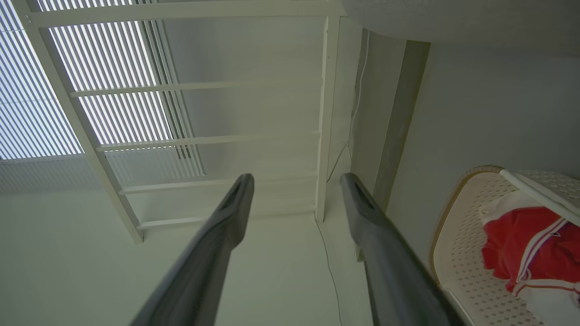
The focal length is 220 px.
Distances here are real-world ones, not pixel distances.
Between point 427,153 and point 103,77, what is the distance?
3.505 ft

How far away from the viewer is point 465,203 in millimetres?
399

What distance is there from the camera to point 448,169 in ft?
1.86

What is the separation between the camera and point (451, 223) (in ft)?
1.39

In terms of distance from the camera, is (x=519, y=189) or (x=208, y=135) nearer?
(x=519, y=189)

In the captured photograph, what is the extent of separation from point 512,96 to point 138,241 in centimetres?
134.9

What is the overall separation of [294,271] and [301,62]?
942mm

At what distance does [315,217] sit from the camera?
107.6cm

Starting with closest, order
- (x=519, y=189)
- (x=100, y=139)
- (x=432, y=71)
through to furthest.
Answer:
(x=519, y=189) → (x=432, y=71) → (x=100, y=139)

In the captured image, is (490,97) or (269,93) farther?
(269,93)

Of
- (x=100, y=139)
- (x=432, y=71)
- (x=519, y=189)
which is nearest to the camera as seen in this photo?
(x=519, y=189)

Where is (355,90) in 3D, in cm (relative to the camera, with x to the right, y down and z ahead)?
(28.3, -31.4, 97.6)

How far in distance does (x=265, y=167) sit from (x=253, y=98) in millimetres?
350

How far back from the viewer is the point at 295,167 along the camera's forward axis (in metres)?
1.16

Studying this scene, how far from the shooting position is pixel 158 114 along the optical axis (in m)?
0.82

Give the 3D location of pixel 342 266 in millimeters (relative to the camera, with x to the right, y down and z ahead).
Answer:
(244, 499, 1050)

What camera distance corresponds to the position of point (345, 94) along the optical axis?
3.324ft

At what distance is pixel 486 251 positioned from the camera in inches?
17.10

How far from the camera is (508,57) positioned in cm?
39.3

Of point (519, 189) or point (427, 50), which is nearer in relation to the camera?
point (519, 189)

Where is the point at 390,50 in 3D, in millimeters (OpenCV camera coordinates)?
(301, -336, 665)

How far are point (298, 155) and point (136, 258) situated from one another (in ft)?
2.93

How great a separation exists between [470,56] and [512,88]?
129 mm
